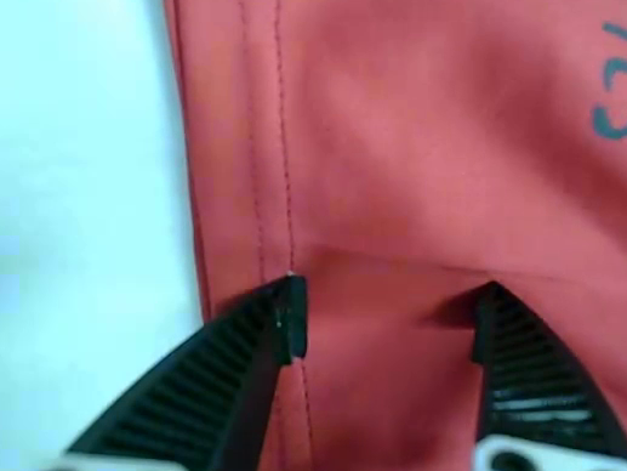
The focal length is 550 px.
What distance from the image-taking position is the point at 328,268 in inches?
4.81

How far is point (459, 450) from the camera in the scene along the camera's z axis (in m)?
0.13

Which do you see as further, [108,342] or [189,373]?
[108,342]

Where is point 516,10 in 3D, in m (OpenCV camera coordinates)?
(0.037, -0.041, 0.098)

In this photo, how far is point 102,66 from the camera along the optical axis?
10.7 cm

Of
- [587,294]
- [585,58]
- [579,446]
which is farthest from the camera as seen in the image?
[587,294]

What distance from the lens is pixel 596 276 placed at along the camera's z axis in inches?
4.83

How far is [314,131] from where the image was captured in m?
0.11

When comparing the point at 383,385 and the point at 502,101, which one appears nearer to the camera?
the point at 502,101

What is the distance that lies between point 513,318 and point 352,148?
4.6 centimetres

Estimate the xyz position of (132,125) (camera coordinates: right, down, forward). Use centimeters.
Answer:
(-3.6, -2.2, 11.1)

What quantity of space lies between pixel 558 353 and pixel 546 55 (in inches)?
2.14

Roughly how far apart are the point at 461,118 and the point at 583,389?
0.05m

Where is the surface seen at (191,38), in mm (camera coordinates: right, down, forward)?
(-23, -37, 101)

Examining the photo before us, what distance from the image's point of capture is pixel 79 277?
0.12 m

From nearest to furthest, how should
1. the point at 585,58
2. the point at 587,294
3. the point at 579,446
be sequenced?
the point at 579,446
the point at 585,58
the point at 587,294

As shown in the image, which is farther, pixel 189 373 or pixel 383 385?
pixel 383 385

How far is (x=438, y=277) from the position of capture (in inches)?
4.78

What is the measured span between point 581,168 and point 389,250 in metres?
0.04

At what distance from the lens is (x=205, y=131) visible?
108 mm

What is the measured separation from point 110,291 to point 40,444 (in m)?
0.05

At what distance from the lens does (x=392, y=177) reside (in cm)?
10.9

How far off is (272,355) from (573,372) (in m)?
0.06
